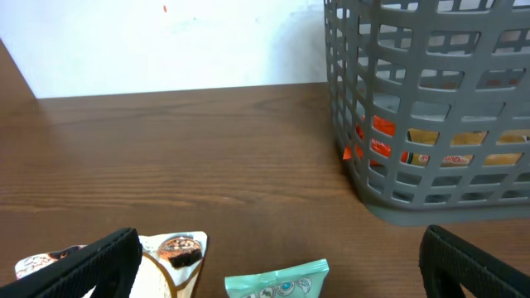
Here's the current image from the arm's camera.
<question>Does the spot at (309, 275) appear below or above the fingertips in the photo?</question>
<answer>In the photo, the spot at (309, 275) is below the fingertips.</answer>
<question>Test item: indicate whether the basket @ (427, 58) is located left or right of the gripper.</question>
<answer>My answer: right.</answer>
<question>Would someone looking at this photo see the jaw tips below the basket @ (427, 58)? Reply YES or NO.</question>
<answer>YES.</answer>
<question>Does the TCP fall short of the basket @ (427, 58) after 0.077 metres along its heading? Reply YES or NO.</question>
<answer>YES</answer>
